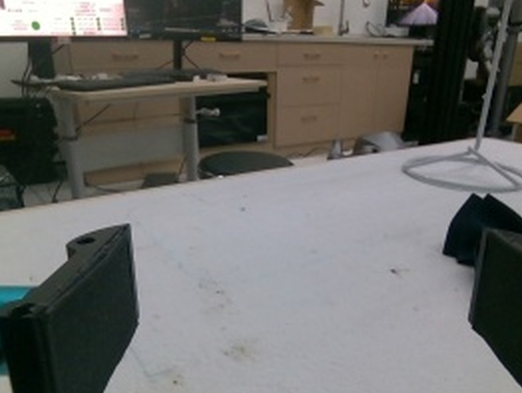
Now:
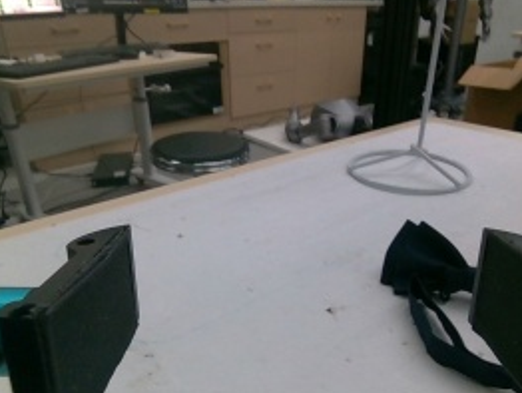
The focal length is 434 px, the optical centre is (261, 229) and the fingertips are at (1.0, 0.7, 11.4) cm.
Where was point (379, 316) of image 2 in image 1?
[444, 278]
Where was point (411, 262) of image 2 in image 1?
[476, 231]
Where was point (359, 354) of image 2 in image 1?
[425, 305]
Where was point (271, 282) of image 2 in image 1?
[334, 247]
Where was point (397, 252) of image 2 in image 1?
[461, 223]
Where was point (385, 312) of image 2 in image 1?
[449, 276]
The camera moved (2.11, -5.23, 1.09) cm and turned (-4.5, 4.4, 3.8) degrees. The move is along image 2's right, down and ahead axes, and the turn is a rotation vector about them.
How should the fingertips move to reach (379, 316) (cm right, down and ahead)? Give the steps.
In image 1: (444, 278)
Lens distortion: small
Without the rotation = (444, 278) rotated by (4.5, -4.4, -3.8) degrees = (407, 232)
Shift in y = 232 - 316 = -84 px
Pixels from centre = 232 - 229 = 3 px
Depth = (focal length · move down - pixels from centre · move ahead) / shift = (434 · (-5.23) - 3 · 1.09) / (-84) = (-2269.82 - 3.27) / (-84) = -2273.09 / (-84) = 27.1 cm
Right of the camera = (x - centre x) · depth / focal length = (379 - 261) · 27.1 / 434 = 7.4 cm
Down from the camera = (y - centre y) · depth / focal length = (316 - 229) · 27.1 / 434 = 5.4 cm
From the fingertips = (right, down, depth) - fingertips = (7.4, 5.4, 27.1) - (1.0, 0.7, 11.4) = (6.4, 4.7, 15.7) cm
Between the fingers? no
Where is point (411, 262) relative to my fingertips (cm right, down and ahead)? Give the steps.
In image 1: (476, 231)
Lens distortion: small
Without the rotation = (476, 231) rotated by (4.5, -4.4, -3.8) degrees = (435, 185)
Shift in y = 185 - 262 = -77 px
Pixels from centre = 185 - 229 = -44 px
Depth = (focal length · move down - pixels from centre · move ahead) / shift = (434 · (-5.23) - (-44) · 1.09) / (-77) = (-2269.82 - (-47.96)) / (-77) = -2221.86 / (-77) = 28.9 cm
Right of the camera = (x - centre x) · depth / focal length = (411 - 261) · 28.9 / 434 = 10.0 cm
Down from the camera = (y - centre y) · depth / focal length = (262 - 229) · 28.9 / 434 = 2.2 cm
From the fingertips = (right, down, depth) - fingertips = (10.0, 2.2, 28.9) - (1.0, 0.7, 11.4) = (9.0, 1.5, 17.5) cm
Between the fingers? no
